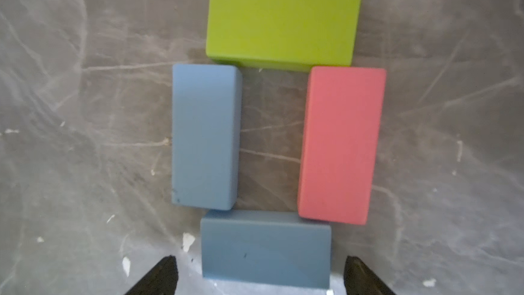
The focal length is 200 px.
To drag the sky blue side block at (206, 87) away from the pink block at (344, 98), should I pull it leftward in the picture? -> yes
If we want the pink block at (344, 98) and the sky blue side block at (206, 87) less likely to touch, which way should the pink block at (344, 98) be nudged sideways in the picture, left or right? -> right
